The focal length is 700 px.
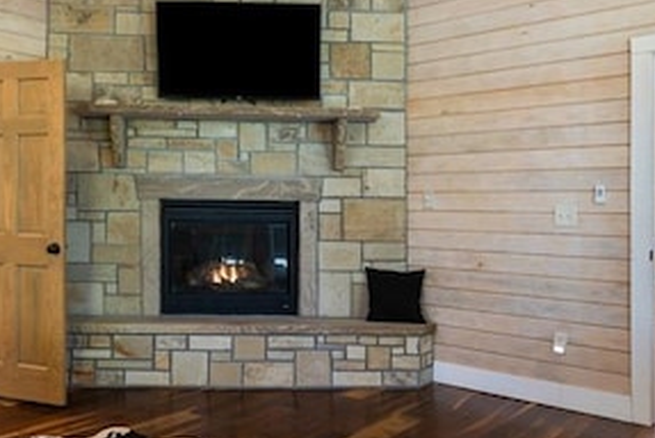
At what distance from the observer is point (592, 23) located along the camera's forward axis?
13.9 ft

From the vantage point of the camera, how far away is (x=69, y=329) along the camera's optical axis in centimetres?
434

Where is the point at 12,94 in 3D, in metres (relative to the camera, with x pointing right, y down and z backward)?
(-1.97, -0.78, -4.12)

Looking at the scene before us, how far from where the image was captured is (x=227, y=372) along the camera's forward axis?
14.8 feet

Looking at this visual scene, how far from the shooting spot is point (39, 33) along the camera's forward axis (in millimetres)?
4515

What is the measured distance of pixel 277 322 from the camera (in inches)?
181

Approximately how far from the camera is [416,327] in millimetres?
4658

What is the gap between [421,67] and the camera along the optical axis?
16.0 feet

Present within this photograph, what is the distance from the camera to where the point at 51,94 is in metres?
4.02

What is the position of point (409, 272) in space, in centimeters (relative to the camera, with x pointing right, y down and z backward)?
(53, 36, -481)

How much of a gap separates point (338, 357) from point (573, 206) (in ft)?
5.59

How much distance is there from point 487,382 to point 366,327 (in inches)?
33.0

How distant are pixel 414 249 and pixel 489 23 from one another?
1556mm

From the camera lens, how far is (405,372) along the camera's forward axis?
466 centimetres

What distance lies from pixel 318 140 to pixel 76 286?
6.36 feet

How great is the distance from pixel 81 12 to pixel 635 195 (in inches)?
143

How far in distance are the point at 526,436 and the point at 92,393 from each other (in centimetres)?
256

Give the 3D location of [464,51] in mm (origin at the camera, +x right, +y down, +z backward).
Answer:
(868, -1097, -4695)
